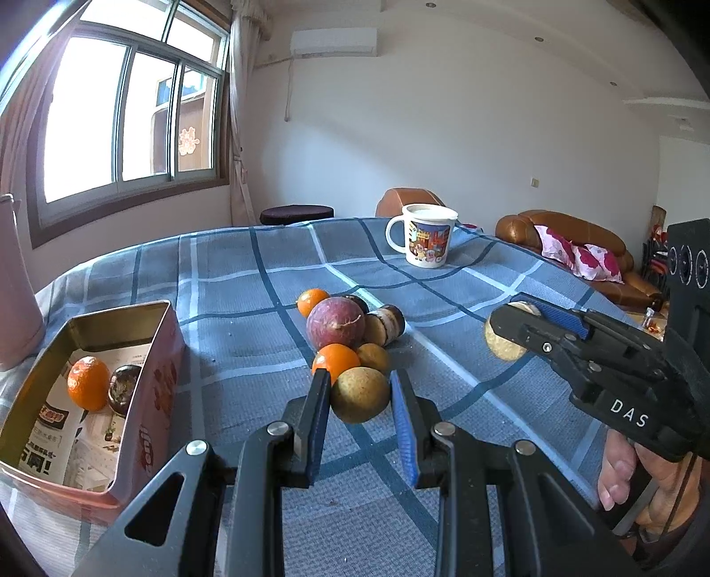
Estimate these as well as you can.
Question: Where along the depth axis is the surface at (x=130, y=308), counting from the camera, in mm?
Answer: approx. 201 millimeters

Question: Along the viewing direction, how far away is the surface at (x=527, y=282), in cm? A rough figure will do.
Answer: approx. 36 centimeters

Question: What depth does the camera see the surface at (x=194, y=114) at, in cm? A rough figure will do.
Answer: approx. 148 centimeters

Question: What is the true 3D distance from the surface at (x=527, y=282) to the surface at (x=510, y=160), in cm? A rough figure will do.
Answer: approx. 260 centimeters

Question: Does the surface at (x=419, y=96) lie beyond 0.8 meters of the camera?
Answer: yes

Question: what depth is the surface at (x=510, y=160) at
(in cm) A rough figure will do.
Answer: approx. 213 centimeters

